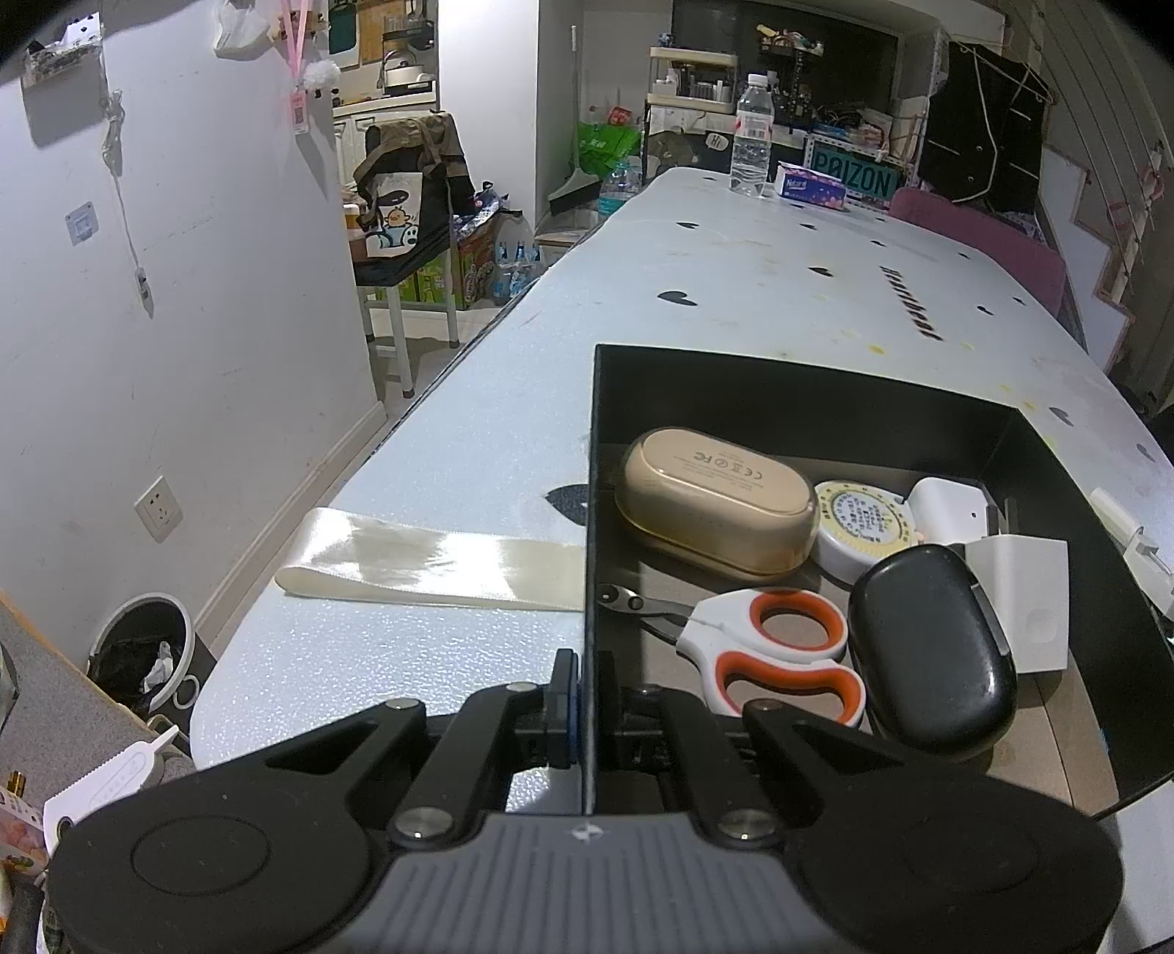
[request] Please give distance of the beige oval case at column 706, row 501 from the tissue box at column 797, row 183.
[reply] 0.89 m
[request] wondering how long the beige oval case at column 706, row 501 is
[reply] 0.07 m
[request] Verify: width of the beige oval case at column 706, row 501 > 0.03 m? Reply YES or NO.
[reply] YES
